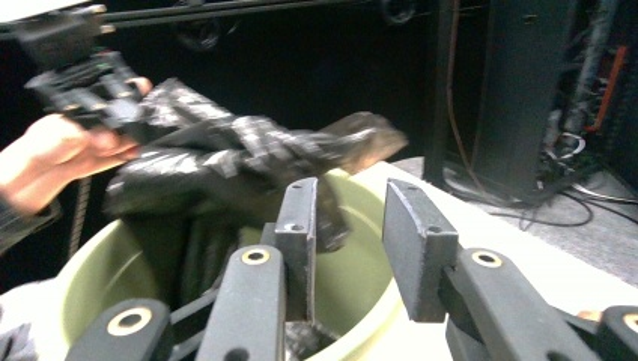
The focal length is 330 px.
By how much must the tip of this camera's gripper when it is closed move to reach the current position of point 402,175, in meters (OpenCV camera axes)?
(0.165, -0.017, 0.565)

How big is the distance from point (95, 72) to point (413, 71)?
1.48 m

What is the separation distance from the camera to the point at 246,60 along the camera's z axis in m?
1.18

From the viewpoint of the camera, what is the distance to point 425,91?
61.83 inches

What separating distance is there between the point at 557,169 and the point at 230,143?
187.1 cm

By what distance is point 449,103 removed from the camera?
1.55m

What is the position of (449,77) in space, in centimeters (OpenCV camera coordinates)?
(59.7, -47.0, 148.9)

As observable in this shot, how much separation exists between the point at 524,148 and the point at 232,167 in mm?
1624

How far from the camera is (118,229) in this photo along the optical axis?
0.24 meters

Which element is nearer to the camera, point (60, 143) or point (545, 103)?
point (60, 143)

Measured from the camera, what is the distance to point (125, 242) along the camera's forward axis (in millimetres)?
244

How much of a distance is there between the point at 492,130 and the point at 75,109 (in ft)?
5.31

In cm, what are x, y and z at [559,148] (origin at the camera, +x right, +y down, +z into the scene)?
(117.6, -15.7, 158.8)

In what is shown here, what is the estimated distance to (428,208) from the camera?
82 millimetres

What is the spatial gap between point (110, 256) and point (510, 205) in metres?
1.79

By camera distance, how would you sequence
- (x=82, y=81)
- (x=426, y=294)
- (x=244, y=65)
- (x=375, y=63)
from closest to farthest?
(x=426, y=294), (x=82, y=81), (x=244, y=65), (x=375, y=63)

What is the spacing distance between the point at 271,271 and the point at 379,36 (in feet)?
4.91

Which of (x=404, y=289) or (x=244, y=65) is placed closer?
(x=404, y=289)

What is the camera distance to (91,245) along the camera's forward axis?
0.22 m

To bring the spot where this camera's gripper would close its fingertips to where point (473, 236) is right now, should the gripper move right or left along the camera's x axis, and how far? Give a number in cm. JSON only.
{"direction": "right", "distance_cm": 22.0}

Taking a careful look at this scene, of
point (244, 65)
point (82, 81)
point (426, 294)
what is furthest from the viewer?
point (244, 65)

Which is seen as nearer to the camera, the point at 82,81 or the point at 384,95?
the point at 82,81

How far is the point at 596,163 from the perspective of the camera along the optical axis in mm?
1691

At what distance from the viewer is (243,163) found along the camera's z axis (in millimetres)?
175

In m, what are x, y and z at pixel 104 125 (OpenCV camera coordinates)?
(-0.165, -0.042, 0.251)

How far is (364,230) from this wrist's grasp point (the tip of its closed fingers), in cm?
16.0

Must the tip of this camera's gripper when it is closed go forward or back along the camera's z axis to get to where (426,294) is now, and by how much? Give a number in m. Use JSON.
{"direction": "back", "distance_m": 0.037}
